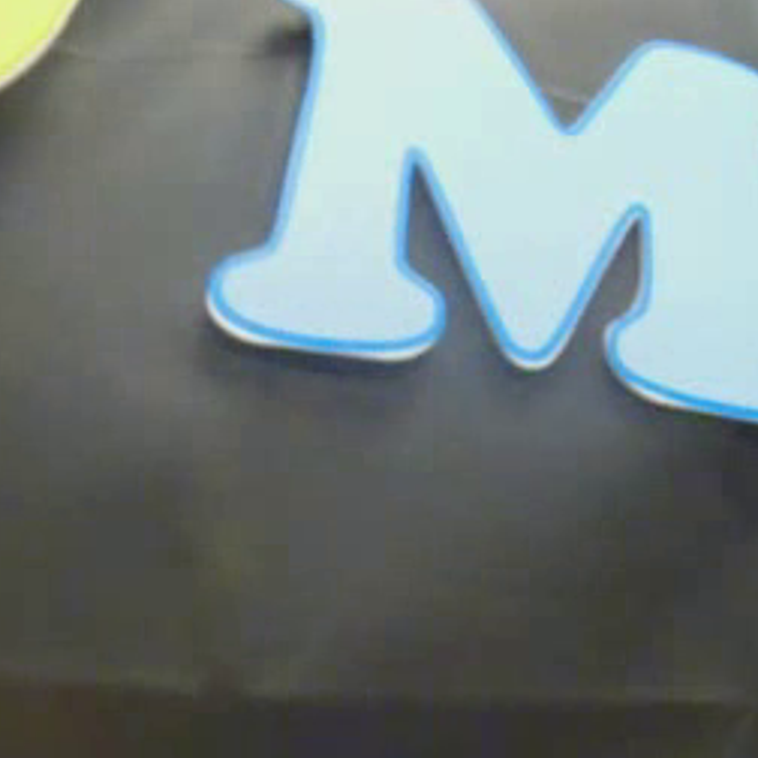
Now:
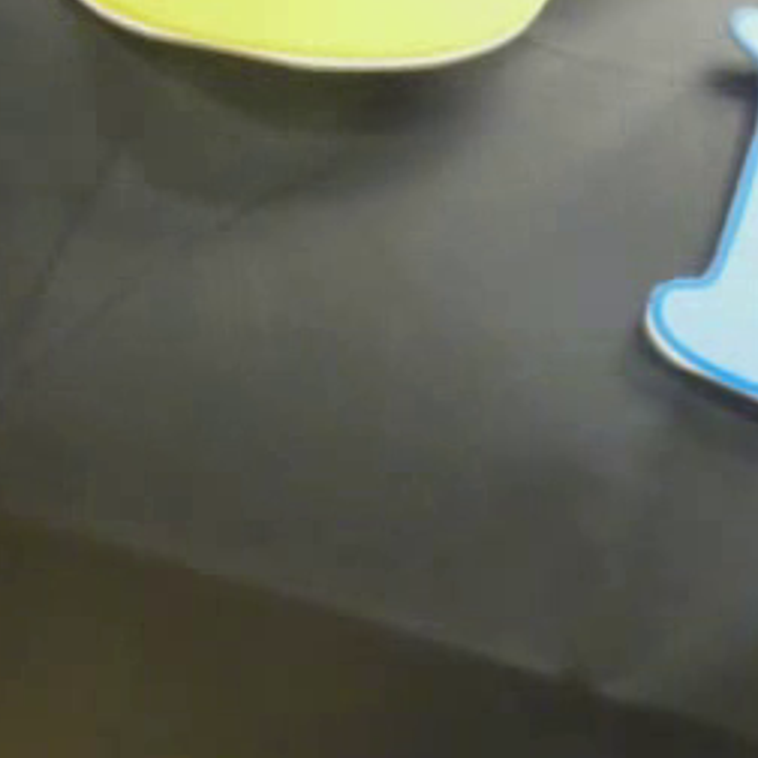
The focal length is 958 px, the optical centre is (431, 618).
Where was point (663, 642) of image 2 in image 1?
[309, 626]
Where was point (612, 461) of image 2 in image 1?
[206, 457]
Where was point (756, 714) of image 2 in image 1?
[436, 677]
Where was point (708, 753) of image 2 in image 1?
[396, 729]
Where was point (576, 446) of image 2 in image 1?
[164, 449]
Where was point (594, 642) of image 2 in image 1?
[235, 643]
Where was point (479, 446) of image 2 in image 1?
[66, 473]
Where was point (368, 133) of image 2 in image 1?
out of view
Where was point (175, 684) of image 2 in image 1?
out of view
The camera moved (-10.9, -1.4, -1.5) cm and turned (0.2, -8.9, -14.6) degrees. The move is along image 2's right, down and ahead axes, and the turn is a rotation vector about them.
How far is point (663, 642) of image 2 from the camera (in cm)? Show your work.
Match in image 1: (309, 626)
Lens distortion: small
With the camera's turn undone = (309, 626) rotated by (-0.2, 8.9, 14.6) degrees = (458, 617)
Parallax in x = 458 - 663 = -205 px
Pixels from centre = 458 - 431 = 27 px
Depth = (focal length × move right - pixels from centre × move ahead) / parallax = (958 × (-10.9) - 27 × (-1.5)) / (-205) = (-10442.2 - (-40.5)) / (-205) = -10401.7 / (-205) = 50.7 cm
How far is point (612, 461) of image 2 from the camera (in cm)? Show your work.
Match in image 1: (206, 457)
Lens distortion: too large to triangulate
Depth ≈ 49.3 cm
